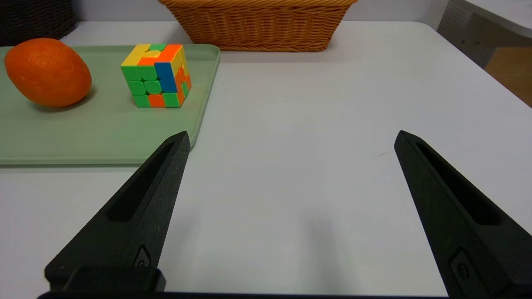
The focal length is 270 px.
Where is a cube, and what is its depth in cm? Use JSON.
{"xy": [154, 67], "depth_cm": 28.9}
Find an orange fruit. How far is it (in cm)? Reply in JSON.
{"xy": [47, 69], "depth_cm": 28.6}
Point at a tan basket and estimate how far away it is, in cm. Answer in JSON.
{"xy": [244, 25], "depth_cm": 41.0}
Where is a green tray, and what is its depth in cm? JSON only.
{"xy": [102, 131], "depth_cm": 29.4}
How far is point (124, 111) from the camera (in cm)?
32.2
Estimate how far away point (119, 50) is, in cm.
44.7
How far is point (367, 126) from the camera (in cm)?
30.4
